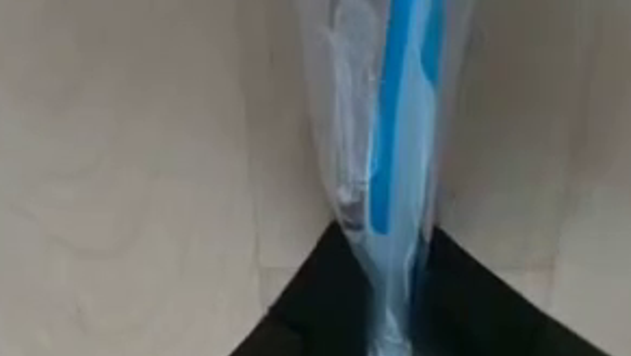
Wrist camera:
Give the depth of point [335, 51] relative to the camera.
90 mm.
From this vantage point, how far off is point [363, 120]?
94 mm.
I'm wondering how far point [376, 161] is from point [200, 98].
25 mm.
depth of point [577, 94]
93 mm.
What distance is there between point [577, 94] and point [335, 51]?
33 mm.
